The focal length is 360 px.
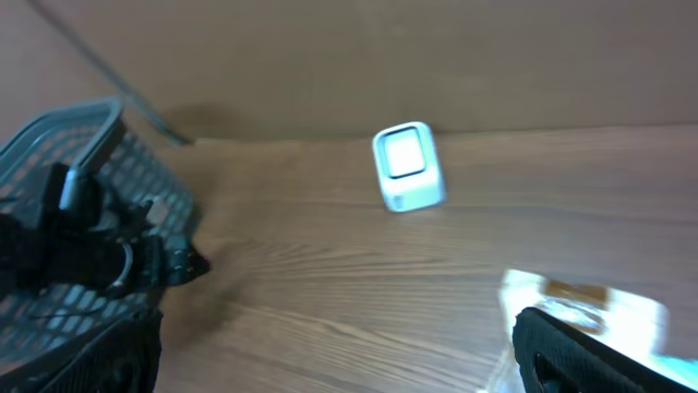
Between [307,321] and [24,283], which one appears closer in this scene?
[24,283]

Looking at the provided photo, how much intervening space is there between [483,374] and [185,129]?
2.914 feet

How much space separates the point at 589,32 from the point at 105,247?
65.2cm

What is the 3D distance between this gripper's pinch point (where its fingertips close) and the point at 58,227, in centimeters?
41.3

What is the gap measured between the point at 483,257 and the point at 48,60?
108.9 centimetres

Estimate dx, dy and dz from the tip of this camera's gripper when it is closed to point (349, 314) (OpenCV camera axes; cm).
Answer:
(0.6, 14.6, 43.7)

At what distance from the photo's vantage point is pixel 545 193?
1.727ft

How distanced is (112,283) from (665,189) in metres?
0.72

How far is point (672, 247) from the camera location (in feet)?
1.41

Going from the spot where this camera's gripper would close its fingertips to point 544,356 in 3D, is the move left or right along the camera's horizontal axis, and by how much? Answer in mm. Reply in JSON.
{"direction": "right", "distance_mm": 47}

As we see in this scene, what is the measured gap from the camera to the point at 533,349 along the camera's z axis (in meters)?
0.09

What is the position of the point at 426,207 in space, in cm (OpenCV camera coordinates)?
(13.5, 2.2, 58.7)

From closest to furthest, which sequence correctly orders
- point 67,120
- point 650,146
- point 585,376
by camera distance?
point 585,376 → point 650,146 → point 67,120

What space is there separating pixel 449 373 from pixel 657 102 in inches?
18.58

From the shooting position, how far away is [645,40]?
434mm

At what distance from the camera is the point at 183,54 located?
27.83 inches

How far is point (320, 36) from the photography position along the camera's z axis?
0.57 metres

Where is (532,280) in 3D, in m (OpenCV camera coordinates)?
(0.239, 0.109, 0.450)

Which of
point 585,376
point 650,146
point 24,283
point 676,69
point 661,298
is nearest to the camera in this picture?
point 585,376

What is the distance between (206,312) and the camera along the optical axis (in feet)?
2.07

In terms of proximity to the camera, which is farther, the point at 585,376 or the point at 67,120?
the point at 67,120

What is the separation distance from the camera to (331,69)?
2.041ft

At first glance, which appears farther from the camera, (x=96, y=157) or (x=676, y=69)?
(x=96, y=157)

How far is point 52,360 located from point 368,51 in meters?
0.57

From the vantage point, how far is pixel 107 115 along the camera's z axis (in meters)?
0.63

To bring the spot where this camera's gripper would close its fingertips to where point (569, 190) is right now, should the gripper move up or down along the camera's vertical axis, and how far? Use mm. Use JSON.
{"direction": "up", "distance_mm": 41}

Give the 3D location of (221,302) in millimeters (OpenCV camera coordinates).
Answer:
(-222, 193, 630)
